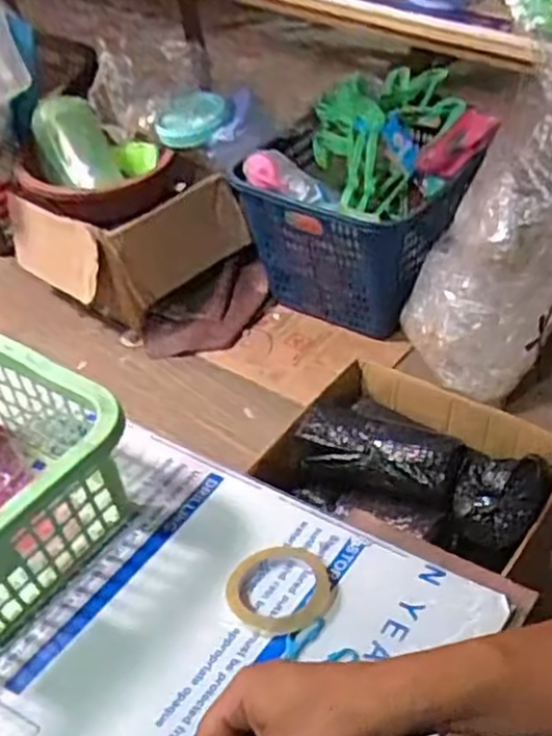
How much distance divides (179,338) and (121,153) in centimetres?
36.6

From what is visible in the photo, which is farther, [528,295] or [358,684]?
[528,295]

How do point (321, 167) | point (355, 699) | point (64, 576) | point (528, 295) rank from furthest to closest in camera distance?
1. point (321, 167)
2. point (528, 295)
3. point (64, 576)
4. point (355, 699)

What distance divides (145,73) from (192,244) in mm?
322

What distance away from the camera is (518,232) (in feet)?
4.52

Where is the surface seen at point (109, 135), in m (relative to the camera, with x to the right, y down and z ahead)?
(-0.308, -0.421, 1.745)

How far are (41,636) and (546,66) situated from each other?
0.98 metres

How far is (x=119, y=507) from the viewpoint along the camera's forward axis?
2.603 feet

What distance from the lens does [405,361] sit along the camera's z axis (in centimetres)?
167.9

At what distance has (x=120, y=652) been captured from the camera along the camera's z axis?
680mm

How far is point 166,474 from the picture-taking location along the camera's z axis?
0.84m

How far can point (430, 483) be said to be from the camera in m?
0.88

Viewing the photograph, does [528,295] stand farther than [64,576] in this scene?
Yes

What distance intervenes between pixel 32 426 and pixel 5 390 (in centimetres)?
4.5

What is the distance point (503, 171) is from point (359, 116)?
1.478 feet

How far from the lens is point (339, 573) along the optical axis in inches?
27.77

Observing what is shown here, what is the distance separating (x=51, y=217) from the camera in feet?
5.64

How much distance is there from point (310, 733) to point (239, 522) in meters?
0.48

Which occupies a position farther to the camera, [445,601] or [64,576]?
[64,576]

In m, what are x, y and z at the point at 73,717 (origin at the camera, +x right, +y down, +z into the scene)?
(-0.181, 0.307, 0.626)

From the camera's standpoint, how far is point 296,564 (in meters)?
0.72

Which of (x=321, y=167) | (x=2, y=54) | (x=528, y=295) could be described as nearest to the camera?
(x=528, y=295)

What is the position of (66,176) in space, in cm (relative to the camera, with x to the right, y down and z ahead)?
(-39.9, -34.3, 174.8)
